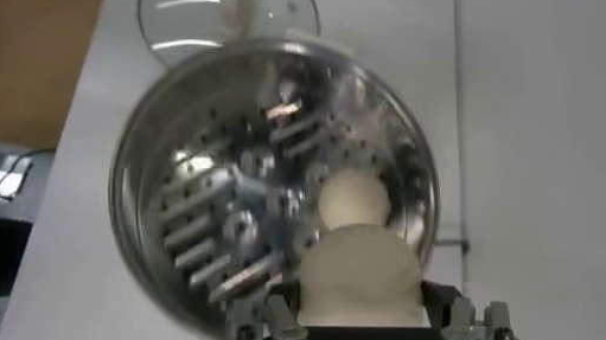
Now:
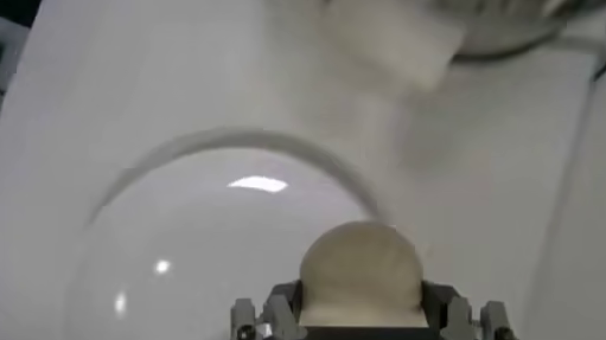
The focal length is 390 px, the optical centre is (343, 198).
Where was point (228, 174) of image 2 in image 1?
out of view
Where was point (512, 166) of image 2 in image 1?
out of view
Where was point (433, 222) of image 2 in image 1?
out of view
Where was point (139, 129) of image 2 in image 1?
out of view
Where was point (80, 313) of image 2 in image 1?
out of view
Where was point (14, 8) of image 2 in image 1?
out of view
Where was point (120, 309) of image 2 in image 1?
out of view
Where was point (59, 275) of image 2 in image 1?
out of view
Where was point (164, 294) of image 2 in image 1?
out of view
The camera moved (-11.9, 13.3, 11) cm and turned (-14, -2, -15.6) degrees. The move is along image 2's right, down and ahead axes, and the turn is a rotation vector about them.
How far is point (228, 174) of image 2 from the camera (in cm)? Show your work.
In image 1: out of view, so can't triangulate
Estimated depth ≈ 37.8 cm
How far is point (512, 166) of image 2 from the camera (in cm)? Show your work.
In image 1: out of view, so can't triangulate
Estimated depth ≈ 47.9 cm
